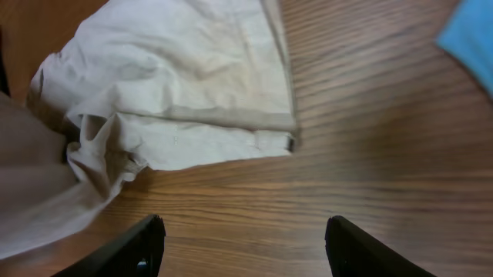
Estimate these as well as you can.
Input: What's the range from the camera to the beige cloth @ (165,80)?
(a) 557 millimeters
(b) 1063 millimeters
(c) 291 millimeters
(d) 153 millimeters
Output: c
Input: Calculate the gripper-frame translation, excluding approach, that aligns the gripper with the beige cloth @ (165,80).
(a) 94 millimeters left and 11 millimeters up
(b) 94 millimeters right and 11 millimeters up
Output: a
